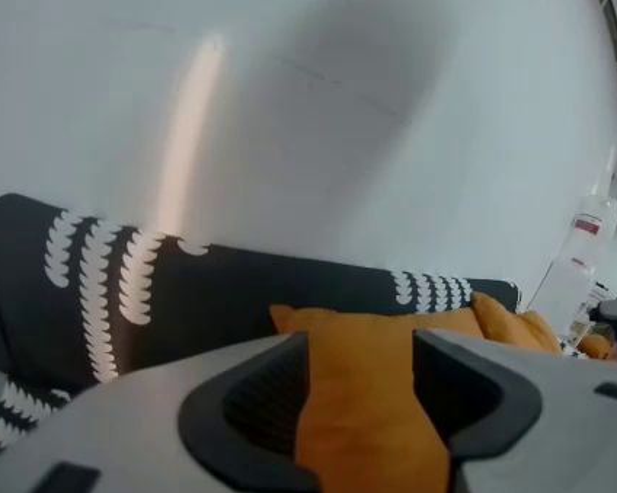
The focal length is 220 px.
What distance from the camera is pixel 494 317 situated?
0.425m

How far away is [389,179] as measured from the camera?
1.217 ft

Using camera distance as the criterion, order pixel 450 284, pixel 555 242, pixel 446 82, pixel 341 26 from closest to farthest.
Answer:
pixel 341 26
pixel 446 82
pixel 450 284
pixel 555 242

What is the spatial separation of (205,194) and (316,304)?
236mm

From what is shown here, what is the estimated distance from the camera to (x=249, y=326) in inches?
12.20

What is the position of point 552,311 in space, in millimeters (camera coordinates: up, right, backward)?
(-472, 1476, -829)

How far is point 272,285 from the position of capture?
13.36 inches

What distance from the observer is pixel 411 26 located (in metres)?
0.248

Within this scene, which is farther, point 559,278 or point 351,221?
point 559,278

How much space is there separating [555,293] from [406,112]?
1529 mm

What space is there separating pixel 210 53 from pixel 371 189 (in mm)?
330

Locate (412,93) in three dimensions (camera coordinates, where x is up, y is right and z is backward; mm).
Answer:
(276, 174, -307)

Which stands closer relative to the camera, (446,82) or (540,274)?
(446,82)

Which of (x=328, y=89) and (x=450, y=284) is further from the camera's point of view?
(x=450, y=284)

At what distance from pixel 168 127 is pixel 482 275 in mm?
870

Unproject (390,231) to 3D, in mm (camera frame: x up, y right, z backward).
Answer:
(28, 165, -421)

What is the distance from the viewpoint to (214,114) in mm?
272

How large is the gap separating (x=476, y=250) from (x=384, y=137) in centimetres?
45.6

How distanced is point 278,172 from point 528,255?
3.467ft

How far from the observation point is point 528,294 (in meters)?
0.844

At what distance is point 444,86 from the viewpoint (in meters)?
0.307

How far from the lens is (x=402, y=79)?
0.293 m

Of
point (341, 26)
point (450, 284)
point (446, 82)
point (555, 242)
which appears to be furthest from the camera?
point (555, 242)
